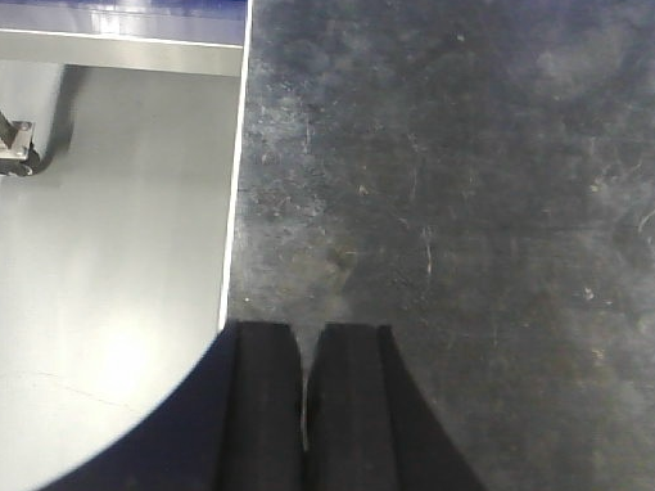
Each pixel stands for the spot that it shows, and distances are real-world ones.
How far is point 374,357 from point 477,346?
0.384 ft

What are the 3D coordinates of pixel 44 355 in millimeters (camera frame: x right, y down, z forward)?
(-450, 175, 995)

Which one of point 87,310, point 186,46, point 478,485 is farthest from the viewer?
point 87,310

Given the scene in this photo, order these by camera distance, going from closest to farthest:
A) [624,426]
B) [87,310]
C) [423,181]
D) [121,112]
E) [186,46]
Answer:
[624,426]
[423,181]
[186,46]
[87,310]
[121,112]

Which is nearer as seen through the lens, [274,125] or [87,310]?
[274,125]

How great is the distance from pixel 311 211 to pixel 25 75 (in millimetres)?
1152

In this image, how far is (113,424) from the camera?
38.19 inches

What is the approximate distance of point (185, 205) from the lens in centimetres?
111.5

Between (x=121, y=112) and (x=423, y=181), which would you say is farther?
(x=121, y=112)

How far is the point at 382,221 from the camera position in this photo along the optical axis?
22.6cm

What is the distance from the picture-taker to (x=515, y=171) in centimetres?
23.2

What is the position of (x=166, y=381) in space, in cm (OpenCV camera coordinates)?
(-25.6, 21.5, 100.1)

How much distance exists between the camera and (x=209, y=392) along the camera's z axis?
92 millimetres

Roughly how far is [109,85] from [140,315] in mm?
462

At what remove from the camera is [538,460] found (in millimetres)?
201

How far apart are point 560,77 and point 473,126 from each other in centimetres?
4.4

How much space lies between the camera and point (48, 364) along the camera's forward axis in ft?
3.249

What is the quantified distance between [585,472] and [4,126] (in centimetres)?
100.0

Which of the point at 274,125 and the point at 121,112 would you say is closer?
the point at 274,125

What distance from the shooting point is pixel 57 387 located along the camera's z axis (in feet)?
3.213

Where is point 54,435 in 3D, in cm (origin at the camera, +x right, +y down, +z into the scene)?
(-41.4, 28.7, 95.4)

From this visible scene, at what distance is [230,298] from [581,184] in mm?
131

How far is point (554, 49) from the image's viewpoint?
10.04 inches
